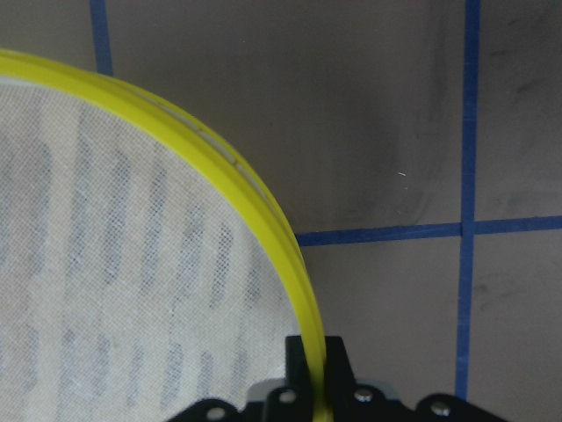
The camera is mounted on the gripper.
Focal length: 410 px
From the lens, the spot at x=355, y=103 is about 27.3 centimetres away.
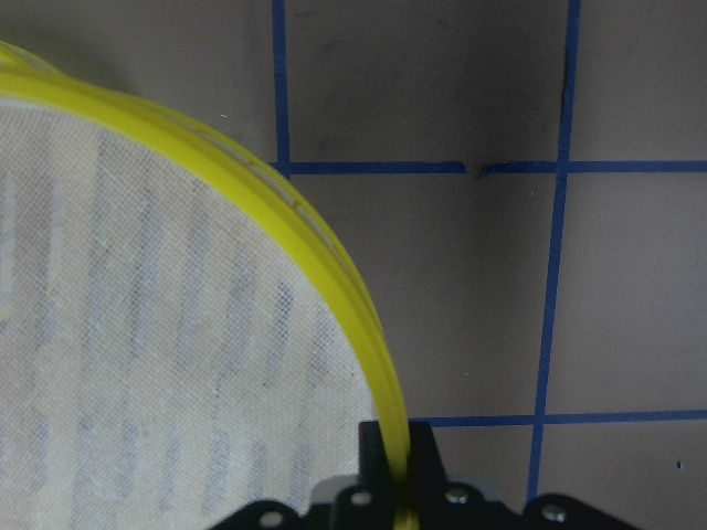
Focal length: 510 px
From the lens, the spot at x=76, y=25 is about 39.6 centimetres away.
